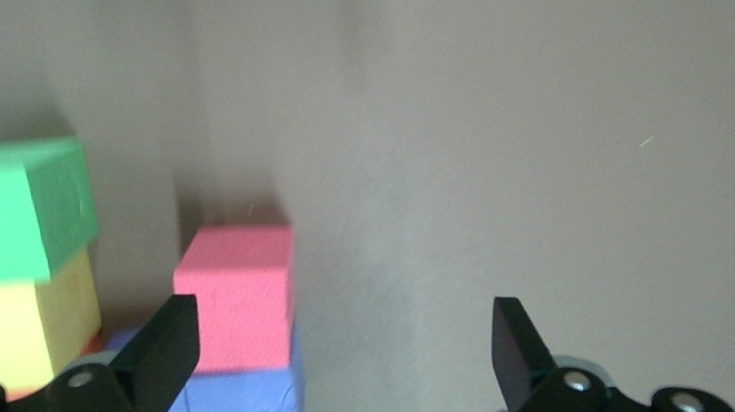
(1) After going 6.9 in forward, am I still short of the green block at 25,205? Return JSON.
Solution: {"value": false}
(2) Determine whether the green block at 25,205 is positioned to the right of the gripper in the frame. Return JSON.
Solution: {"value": false}
